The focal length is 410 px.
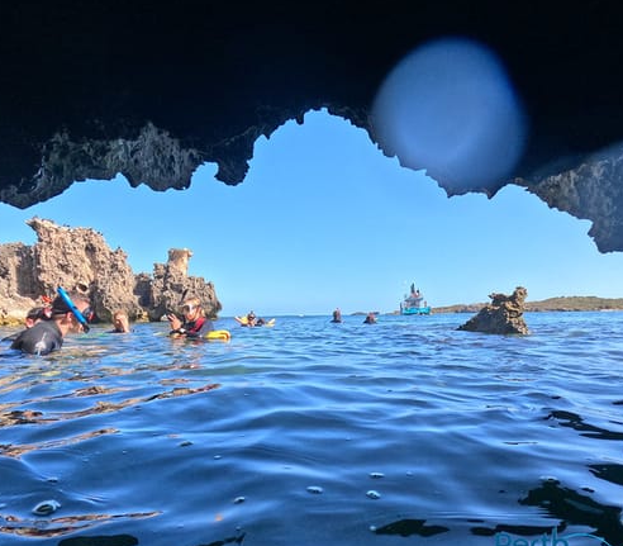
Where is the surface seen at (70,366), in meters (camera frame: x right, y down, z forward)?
(-4.66, 1.82, 7.75)

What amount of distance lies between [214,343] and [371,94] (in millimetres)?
9625

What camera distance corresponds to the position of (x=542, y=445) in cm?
331

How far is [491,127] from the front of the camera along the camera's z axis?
659cm

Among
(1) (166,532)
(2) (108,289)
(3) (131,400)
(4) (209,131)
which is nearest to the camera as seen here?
(1) (166,532)

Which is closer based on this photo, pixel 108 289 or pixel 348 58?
pixel 348 58

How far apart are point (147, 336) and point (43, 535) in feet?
60.3

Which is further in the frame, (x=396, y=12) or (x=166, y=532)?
(x=396, y=12)

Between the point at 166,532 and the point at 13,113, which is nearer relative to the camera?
the point at 166,532

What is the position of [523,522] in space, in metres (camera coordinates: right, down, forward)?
(1.10, 1.30, 2.10)

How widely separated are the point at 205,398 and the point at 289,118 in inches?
211

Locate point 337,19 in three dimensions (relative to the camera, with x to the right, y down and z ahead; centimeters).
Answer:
(32, -313, 520)

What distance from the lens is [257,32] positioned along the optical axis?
17.9 ft

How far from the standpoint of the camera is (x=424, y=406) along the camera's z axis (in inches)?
182

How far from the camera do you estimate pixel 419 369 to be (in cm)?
743

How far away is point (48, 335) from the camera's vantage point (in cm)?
969

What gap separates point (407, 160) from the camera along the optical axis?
8.25 metres

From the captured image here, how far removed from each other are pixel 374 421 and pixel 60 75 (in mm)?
5974

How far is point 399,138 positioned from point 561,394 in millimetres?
5003

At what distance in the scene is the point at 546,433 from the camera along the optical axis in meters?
3.61

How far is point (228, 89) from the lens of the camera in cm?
659

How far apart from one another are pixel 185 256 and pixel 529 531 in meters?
55.2

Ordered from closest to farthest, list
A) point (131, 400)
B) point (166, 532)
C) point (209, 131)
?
point (166, 532) → point (131, 400) → point (209, 131)
